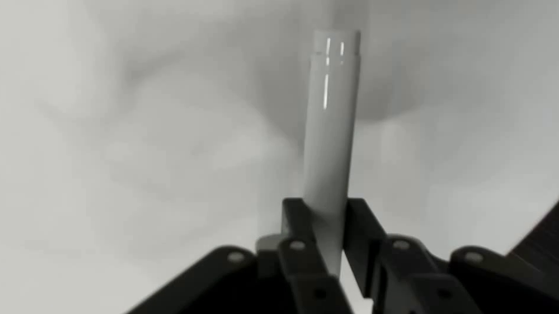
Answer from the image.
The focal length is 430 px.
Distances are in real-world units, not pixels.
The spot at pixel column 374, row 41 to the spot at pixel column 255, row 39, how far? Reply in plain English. They're about 0.060 m apart.
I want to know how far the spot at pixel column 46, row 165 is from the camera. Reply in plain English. Looks like 0.259 m.
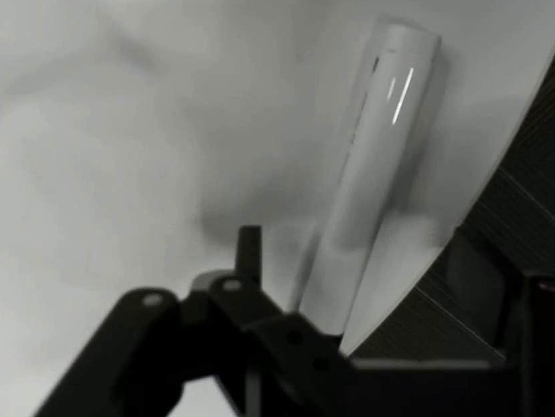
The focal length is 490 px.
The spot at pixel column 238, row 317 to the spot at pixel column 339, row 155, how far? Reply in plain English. They're about 0.087 m apart.
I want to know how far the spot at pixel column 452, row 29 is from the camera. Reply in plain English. Looks like 0.162 m.
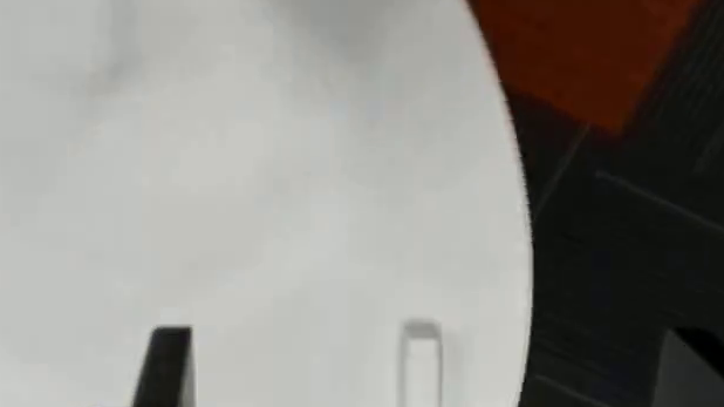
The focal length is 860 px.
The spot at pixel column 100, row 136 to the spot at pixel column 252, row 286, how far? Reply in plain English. They're about 0.094 m apart.
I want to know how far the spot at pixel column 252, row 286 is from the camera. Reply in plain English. Looks like 0.385 m.
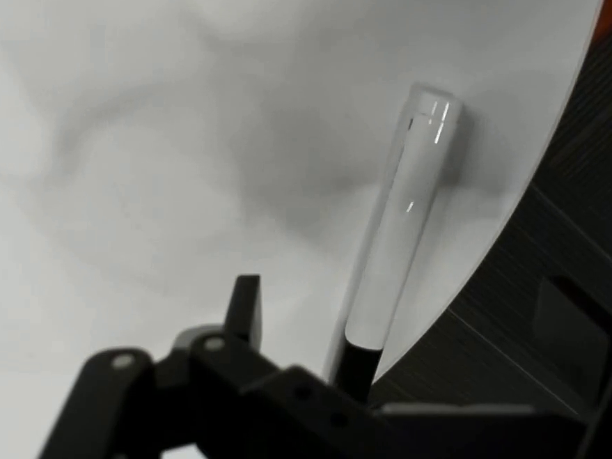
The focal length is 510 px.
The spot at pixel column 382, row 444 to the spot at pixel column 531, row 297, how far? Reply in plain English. They're about 1.113 m apart.
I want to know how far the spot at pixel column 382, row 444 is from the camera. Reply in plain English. Looks like 0.076 m.
